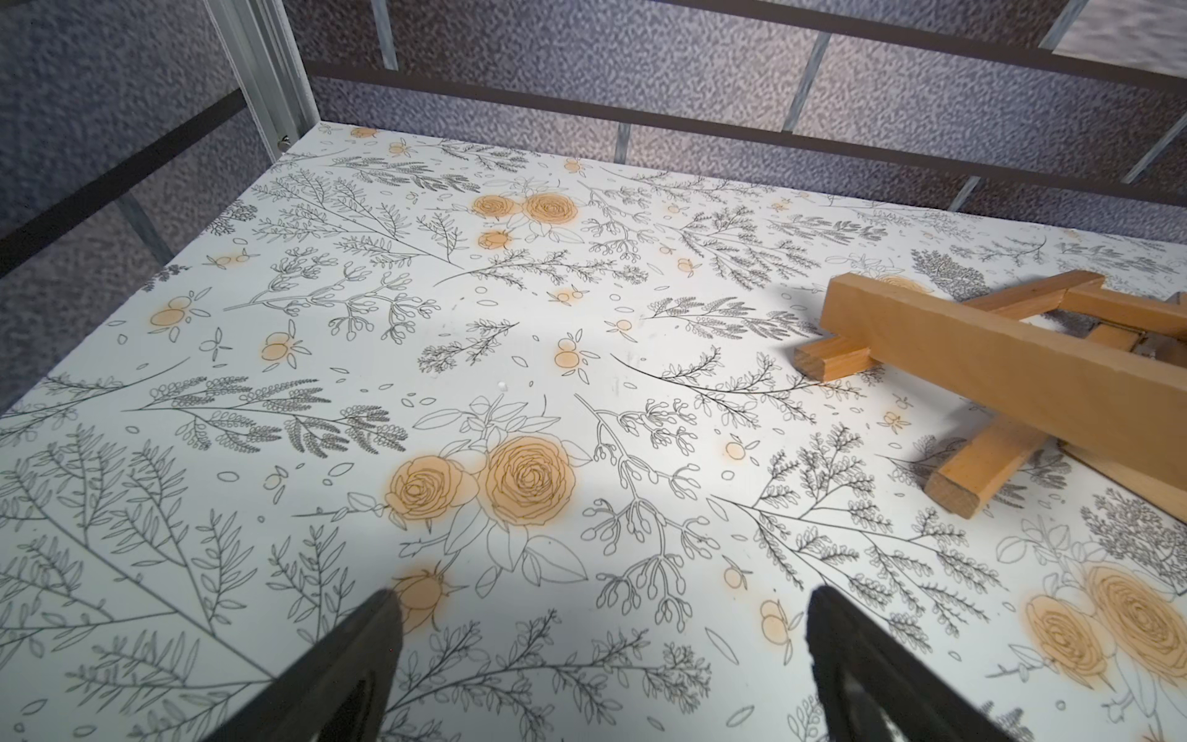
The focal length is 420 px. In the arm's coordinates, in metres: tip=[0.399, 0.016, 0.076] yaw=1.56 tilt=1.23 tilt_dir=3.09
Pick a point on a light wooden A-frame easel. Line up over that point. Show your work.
Light wooden A-frame easel: at (1065, 388)
Where the gripper would land: (580, 662)
Offset right in the picture ~ 0.191 m
Offset up in the picture ~ 0.081 m
Picture right, in the arm's axes = (cos(yaw), sin(yaw)) = (cos(1.56), sin(1.56)) = (0.011, 1.000)
Picture up, in the arm's axes = (-sin(yaw), cos(yaw)) = (-1.000, 0.011)
Move = offset right * picture right + offset up * picture up = 0.191 * (0.011, 1.000) + 0.081 * (-1.000, 0.011) = (-0.079, 0.192) m
Target = tip + move = (0.399, 0.016) + (-0.079, 0.192) = (0.320, 0.208) m
Distance to move = sqrt((-0.079)**2 + 0.192**2) = 0.208 m
Lined up already (within 0.02 m)? 0.208 >= 0.02, so no
